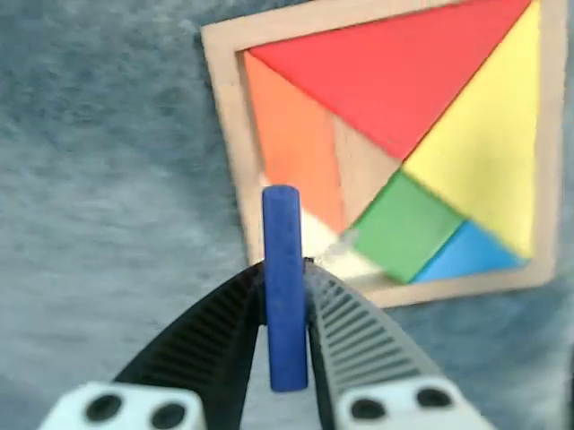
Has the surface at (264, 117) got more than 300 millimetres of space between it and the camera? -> nope
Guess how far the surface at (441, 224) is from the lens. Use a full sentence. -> The distance from the camera to the surface at (441, 224) is 157 millimetres.
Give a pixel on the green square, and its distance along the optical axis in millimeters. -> (404, 228), 157 millimetres
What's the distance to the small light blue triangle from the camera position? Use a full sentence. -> The scene depth at the small light blue triangle is 161 millimetres.
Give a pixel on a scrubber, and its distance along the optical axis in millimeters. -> I don't see any scrubber in this image.
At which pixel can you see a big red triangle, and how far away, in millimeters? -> (404, 71), 139 millimetres
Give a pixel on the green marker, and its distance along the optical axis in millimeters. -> No green marker in view, so I can't say.
